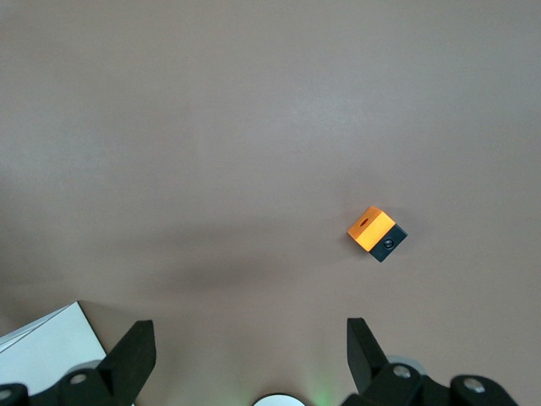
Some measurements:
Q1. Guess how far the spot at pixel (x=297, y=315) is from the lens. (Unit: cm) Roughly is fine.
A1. 69

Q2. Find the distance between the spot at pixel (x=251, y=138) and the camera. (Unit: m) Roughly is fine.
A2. 0.64

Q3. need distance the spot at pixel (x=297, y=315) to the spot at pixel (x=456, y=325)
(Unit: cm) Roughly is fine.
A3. 33

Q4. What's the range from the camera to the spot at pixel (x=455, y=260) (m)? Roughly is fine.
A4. 0.66

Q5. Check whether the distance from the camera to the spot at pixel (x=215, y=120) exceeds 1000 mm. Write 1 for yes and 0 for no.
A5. 0

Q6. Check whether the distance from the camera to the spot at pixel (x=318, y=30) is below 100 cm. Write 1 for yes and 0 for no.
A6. 1

